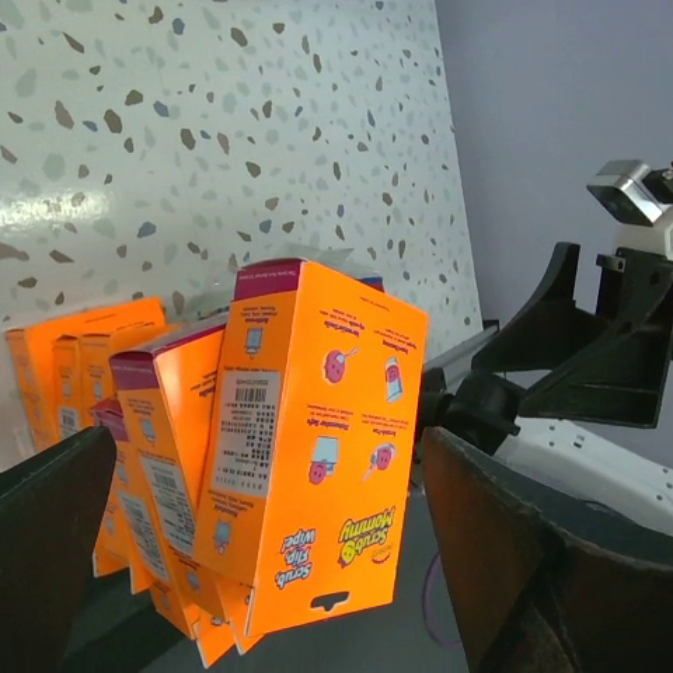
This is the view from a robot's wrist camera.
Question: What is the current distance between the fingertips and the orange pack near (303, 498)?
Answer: About 3.5 inches straight-line.

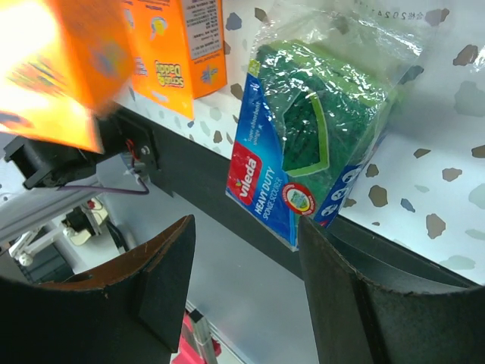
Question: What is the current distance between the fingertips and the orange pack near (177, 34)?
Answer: About 6.2 inches straight-line.

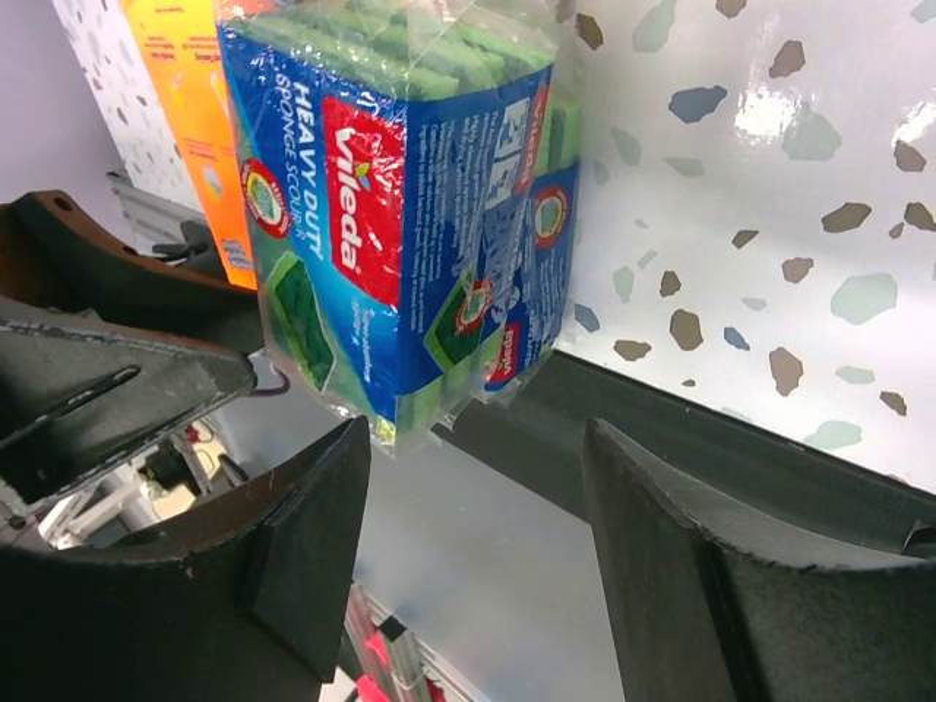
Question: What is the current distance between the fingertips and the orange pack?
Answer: About 8.3 inches straight-line.

